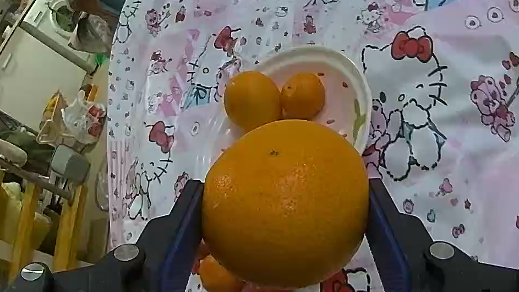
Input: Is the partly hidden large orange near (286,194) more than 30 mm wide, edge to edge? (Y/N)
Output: Y
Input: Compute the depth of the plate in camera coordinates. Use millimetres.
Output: 303 mm
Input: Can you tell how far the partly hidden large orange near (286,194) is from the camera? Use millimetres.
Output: 96 mm
